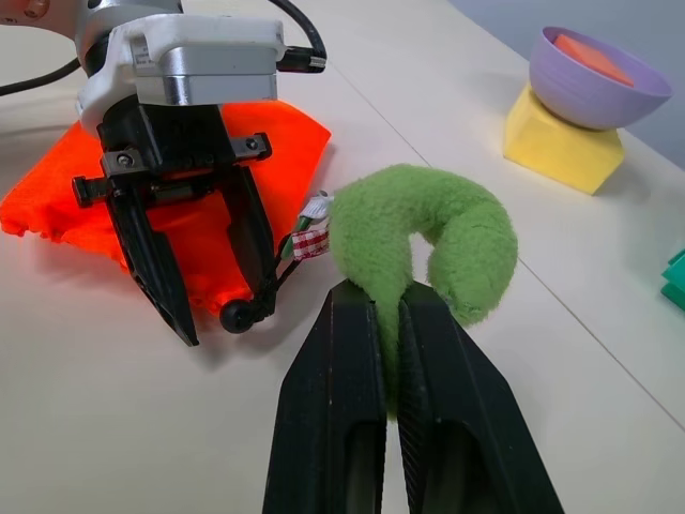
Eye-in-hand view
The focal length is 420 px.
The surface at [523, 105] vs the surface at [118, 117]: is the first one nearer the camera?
no
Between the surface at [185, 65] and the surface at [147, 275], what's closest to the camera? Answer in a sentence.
Depth-wise, of the surface at [185, 65] and the surface at [147, 275], the nearer is the surface at [185, 65].
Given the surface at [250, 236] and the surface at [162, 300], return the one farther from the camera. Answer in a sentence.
In this photo, of the surface at [250, 236] and the surface at [162, 300], the more distant one is the surface at [250, 236].
